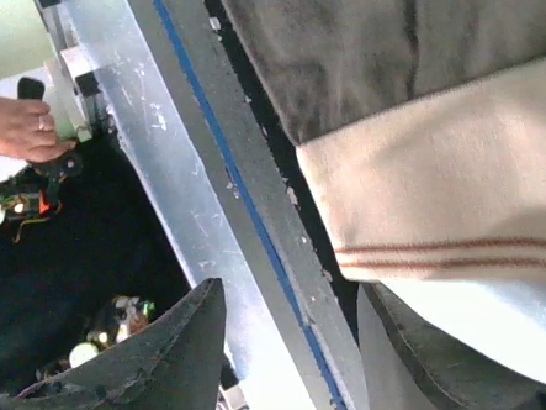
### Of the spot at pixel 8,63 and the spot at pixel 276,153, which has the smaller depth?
The spot at pixel 276,153

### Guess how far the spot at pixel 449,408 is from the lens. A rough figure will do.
Around 6 cm

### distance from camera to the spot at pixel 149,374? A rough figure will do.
Around 8 cm

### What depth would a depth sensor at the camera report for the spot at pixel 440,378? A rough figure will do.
Around 8 cm

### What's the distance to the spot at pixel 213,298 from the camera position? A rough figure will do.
Around 12 cm

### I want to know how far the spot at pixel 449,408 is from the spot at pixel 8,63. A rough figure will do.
Around 195 cm

